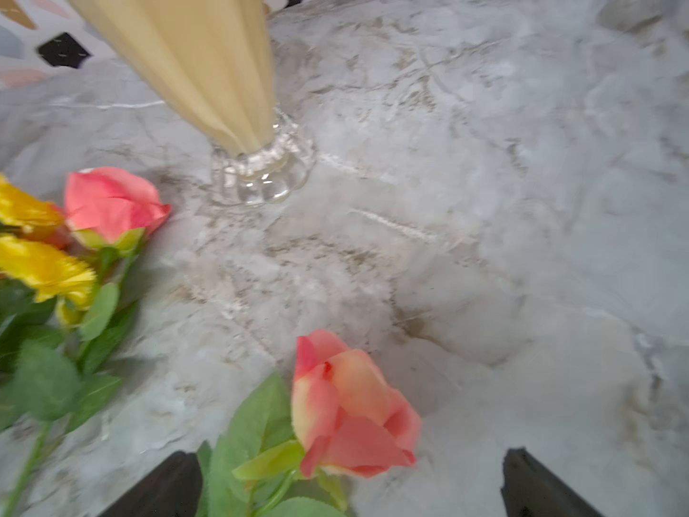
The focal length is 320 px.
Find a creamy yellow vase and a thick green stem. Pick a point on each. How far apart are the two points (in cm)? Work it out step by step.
Creamy yellow vase: pixel (194, 46), depth ≈ 16.0 cm
Thick green stem: pixel (45, 426), depth ≈ 21.6 cm
Difference in the image plane ≈ 23.8 cm
Depth difference = 21.6 − 16.0 = 5.6 cm
Total distance = √(difference in the image plane² + depth difference²) = √(23.8² + 5.6²) = 24.4 cm
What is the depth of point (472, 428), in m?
0.184
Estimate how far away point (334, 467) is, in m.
0.149
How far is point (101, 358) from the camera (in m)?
0.218
